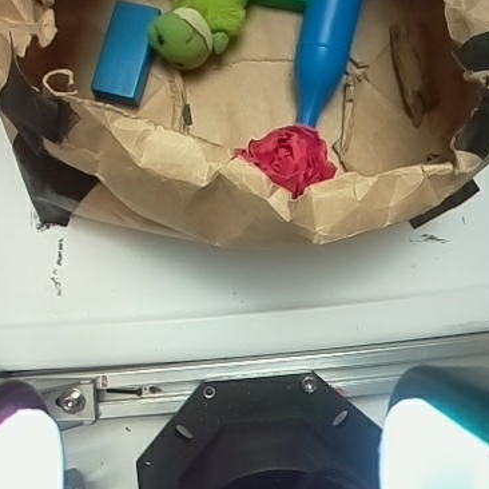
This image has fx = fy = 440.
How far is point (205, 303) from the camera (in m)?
0.28
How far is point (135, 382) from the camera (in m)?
0.28
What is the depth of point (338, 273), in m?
0.28
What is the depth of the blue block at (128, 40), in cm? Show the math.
Real size ~ 6.6 cm
Endpoints: (114, 101), (138, 4)
Apparent size = sqrt((138 - 114)**2 + (101 - 4)**2) = 100 px
Depth = focal length * real size / apparent size = 440 * 6.6 / 100 = 29.0 cm
